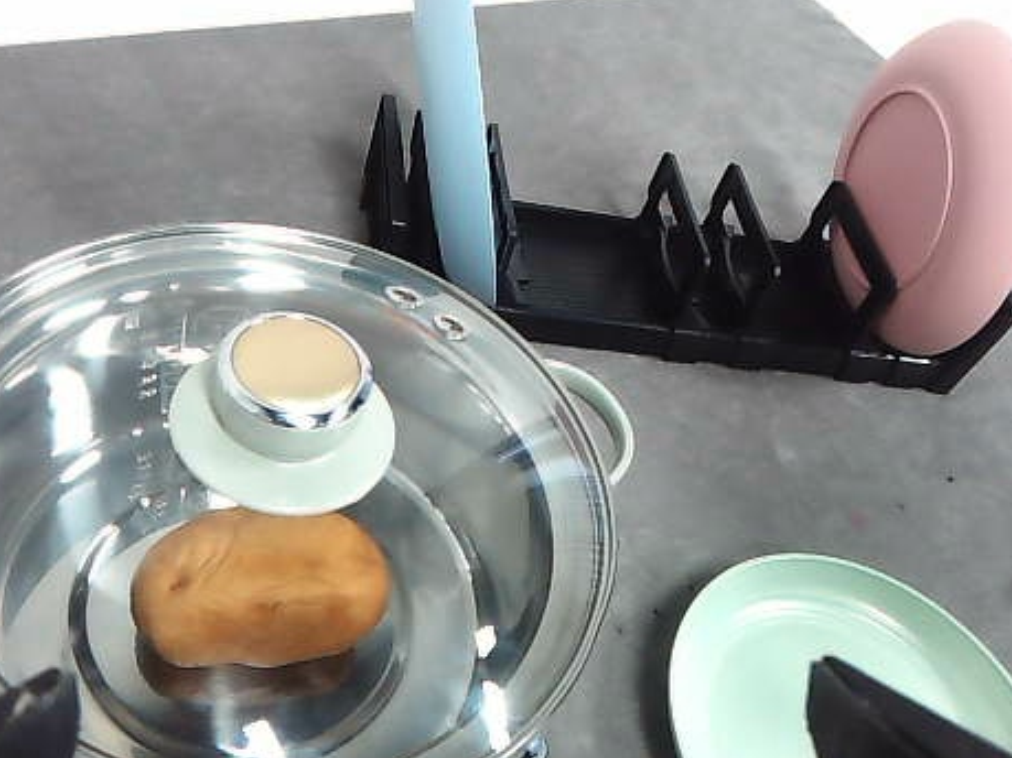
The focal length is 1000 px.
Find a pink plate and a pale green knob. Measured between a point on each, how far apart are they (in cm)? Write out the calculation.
Pink plate: at (931, 175), depth ≈ 58.0 cm
Pale green knob: at (292, 371), depth ≈ 29.7 cm
Offset in the image plane ≈ 34.9 cm
Depth offset = 58.0 - 29.7 = 28.3 cm
Total distance = √(offset in the image plane² + depth offset²) = √(34.9² + 28.3²) = 44.9 cm
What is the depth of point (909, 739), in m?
0.094
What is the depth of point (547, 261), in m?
0.665
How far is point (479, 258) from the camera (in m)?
0.517
